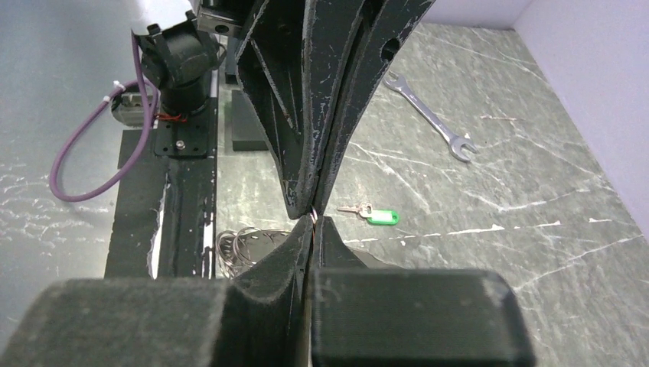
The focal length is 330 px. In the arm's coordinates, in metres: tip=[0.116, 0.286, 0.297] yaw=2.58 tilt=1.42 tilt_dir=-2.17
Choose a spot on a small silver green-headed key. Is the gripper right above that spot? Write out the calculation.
Small silver green-headed key: pixel (377, 217)
Going straight down, the gripper lands at: (281, 321)
Offset right in the image: about 0.129 m
Offset up in the image: about 0.145 m
Image right, in the arm's axes = (cos(yaw), sin(yaw)) = (cos(2.58), sin(2.58)) = (-0.846, 0.533)
Image up, in the arm's axes = (-sin(yaw), cos(yaw)) = (-0.533, -0.846)
Move = offset right * image right + offset up * image up = 0.129 * (-0.846, 0.533) + 0.145 * (-0.533, -0.846) = (-0.186, -0.054) m
New position = tip + move = (0.116, 0.286) + (-0.186, -0.054) = (-0.070, 0.232) m
Distance to move = sqrt((-0.186)^2 + (-0.054)^2) = 0.194 m
Lined up (within 0.02 m)? 0.194 >= 0.02, so no
